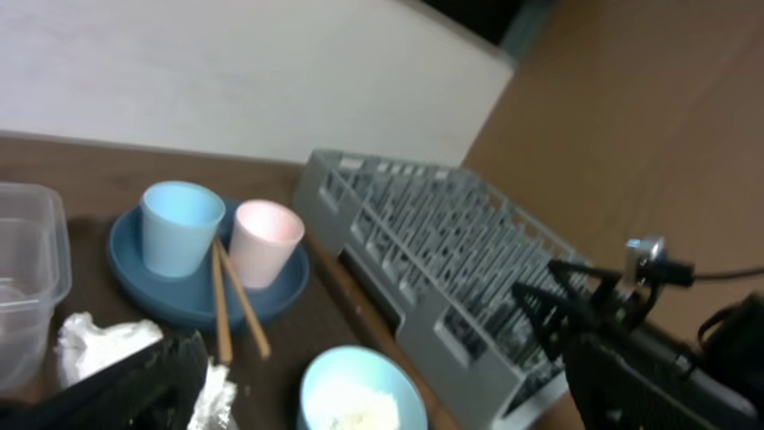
Let me know the depth of the bowl located at (351, 370).
A) 30.5 inches
B) 15.1 inches
B
Distance, please: fingertips to the white tissue located at (93, 346).
A) 10.9 inches
B) 17.9 inches
C) 6.7 inches
D) 4.1 inches
A
Should the arm shift up or down, in the image from its camera, to be aimed at the bowl located at (351, 370)?
A) down
B) up
A
In this picture, the bowl located at (351, 370) is left of the gripper or right?
A) left
B) right
A
